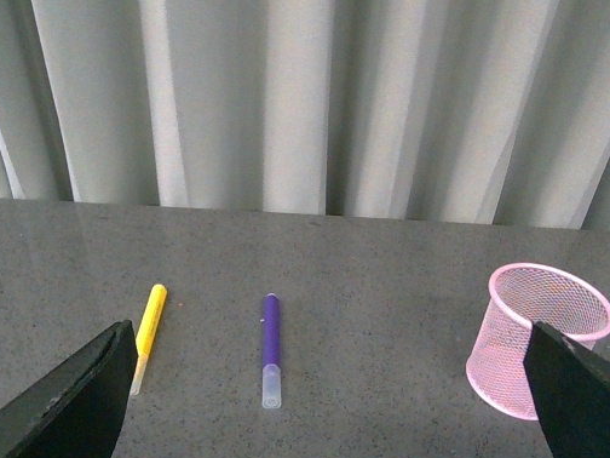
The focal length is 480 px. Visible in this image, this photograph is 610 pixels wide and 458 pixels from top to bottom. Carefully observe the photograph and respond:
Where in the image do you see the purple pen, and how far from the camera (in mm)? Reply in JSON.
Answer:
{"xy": [270, 348], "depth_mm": 432}

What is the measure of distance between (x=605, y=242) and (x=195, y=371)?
57.2 cm

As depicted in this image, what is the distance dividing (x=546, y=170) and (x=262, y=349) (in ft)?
1.55

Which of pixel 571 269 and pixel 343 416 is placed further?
pixel 571 269

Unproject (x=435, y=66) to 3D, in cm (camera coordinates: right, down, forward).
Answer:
(15.6, -19.6, 59.4)

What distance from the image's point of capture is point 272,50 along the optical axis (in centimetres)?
57.0

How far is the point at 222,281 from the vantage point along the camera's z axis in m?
0.53

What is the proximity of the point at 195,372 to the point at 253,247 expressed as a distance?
0.21m

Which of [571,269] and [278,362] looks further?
[571,269]

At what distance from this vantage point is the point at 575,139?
0.63 meters

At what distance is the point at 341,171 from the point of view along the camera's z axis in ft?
2.23

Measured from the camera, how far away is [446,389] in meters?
0.42

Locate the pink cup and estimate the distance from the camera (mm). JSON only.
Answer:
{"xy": [502, 356], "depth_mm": 383}

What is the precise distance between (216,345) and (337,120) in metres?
0.34

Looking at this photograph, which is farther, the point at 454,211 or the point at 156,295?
the point at 454,211

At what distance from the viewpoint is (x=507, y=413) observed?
398mm

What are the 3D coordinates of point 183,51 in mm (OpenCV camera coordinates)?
(-139, -202, 548)

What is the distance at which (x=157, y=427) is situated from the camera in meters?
0.36

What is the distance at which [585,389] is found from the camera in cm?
8.4
